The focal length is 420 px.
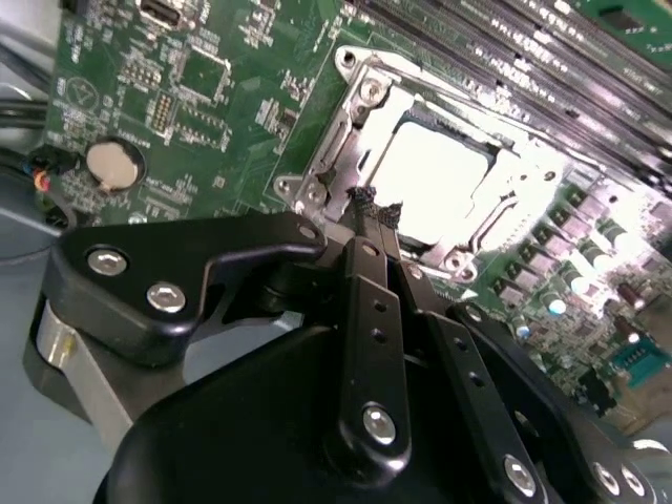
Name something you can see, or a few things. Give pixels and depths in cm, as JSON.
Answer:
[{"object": "thin silvery cpu cover", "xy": [433, 181], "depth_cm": 16.4}]

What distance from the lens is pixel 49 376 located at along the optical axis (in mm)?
79

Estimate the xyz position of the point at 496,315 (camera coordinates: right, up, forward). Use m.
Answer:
(0.081, -0.033, 0.208)

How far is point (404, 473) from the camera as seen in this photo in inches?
2.55

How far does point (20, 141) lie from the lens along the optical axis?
185 millimetres

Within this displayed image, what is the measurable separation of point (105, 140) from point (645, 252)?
238mm

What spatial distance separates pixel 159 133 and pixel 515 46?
0.449 feet

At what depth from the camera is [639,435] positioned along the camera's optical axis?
0.675 ft

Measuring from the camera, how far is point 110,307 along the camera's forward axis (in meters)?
0.066

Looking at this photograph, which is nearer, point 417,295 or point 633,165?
point 417,295

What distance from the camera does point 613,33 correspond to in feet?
0.451

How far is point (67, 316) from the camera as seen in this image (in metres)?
0.070

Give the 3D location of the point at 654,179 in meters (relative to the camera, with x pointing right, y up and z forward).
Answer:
(0.125, 0.028, 0.160)

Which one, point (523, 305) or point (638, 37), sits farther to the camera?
point (523, 305)

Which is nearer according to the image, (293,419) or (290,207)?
(293,419)

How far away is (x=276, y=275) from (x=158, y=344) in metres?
0.041

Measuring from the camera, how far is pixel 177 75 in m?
0.154

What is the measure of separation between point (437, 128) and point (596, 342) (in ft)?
0.490
